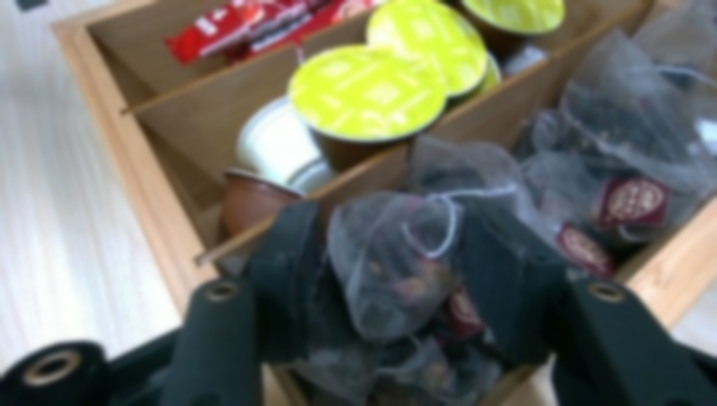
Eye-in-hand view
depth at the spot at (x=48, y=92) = 25 cm
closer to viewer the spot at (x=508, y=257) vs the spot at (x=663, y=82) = The spot at (x=508, y=257)
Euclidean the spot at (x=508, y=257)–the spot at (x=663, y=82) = 10 cm
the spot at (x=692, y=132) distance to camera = 12 cm
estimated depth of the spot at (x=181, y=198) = 12 cm
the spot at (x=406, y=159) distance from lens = 12 cm
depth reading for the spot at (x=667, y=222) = 11 cm
